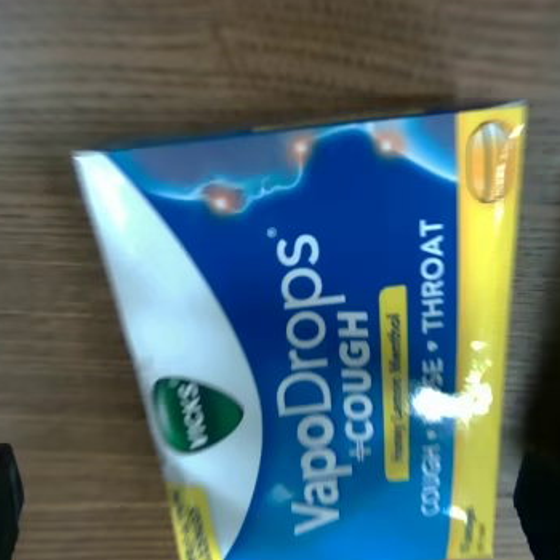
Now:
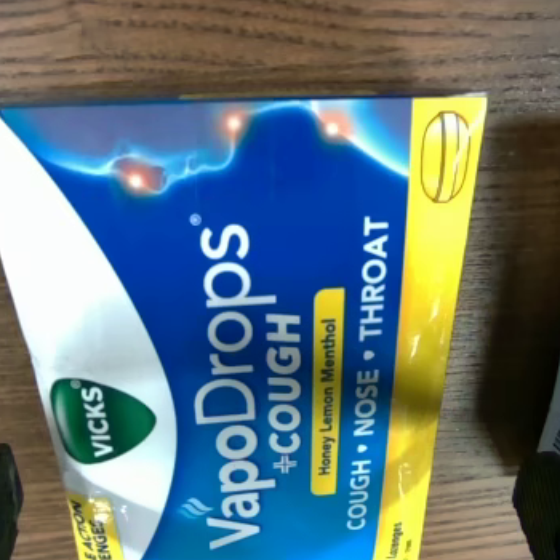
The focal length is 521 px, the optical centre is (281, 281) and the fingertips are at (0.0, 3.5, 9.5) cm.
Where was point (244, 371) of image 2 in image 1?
[320, 365]
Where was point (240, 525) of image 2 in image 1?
[322, 511]
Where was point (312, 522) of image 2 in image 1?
[389, 508]
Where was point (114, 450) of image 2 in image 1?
[207, 441]
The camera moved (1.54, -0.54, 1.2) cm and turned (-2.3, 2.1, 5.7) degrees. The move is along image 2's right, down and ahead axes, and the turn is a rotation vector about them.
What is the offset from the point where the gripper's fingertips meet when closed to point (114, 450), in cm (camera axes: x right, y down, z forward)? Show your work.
In image 1: (207, 441)
Lens distortion: small
Corrected for the turn = (207, 441) rotated by (2.3, -2.1, -5.7) degrees = (204, 427)
Shift in x = 204 - 114 = 90 px
Pixels from centre = 204 - 281 = -77 px
Depth = (focal length · move right - pixels from centre · move ahead) / shift = (521 · 1.54 - (-77) · 1.2) / 90 = (802.34 - (-92.4)) / 90 = 894.74 / 90 = 9.9 cm
Right of the camera = (x - centre x) · depth / focal length = (114 - 281) · 9.9 / 521 = -3.2 cm
Down from the camera = (y - centre y) · depth / focal length = (450 - 281) · 9.9 / 521 = 3.2 cm
Offset = (right, down, depth) - fingertips = (-3.2, 3.2, 9.9) - (0.0, 3.5, 9.5) = (-3.2, -0.3, 0.4) cm
Is that point where the fingertips would close? maybe
